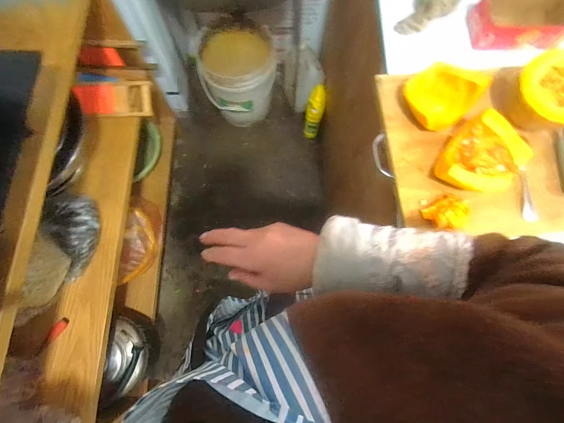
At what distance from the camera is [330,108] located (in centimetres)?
123.9

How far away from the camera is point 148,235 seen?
1049 millimetres

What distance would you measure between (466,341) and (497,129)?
1.411ft

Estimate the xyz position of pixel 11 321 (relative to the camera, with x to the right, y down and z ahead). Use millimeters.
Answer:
(-445, 181, 473)

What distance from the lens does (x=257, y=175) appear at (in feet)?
4.627

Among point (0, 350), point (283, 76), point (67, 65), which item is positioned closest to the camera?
point (0, 350)

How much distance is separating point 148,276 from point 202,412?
0.957 metres

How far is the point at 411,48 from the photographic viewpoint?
28.17 inches

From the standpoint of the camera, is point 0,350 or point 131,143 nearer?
point 0,350

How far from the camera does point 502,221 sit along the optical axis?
502 millimetres

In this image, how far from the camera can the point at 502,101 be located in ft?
1.760

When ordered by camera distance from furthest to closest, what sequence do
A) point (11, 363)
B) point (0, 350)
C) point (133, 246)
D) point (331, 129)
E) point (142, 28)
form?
point (331, 129) → point (133, 246) → point (142, 28) → point (11, 363) → point (0, 350)

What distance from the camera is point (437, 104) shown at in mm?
504

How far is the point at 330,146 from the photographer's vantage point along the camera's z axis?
49.80 inches

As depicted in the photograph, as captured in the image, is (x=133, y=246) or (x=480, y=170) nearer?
(x=480, y=170)

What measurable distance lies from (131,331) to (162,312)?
1.207 ft

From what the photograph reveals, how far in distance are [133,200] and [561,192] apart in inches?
43.53

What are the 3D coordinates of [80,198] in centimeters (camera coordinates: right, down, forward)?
(-55.4, -3.7, 79.3)

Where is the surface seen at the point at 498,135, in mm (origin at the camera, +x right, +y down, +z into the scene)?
(324, -114, 453)

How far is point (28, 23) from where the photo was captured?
1.985 feet

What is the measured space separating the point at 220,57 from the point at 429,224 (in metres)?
1.158

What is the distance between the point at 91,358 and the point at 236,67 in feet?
3.974

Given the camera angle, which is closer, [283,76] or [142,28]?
[142,28]
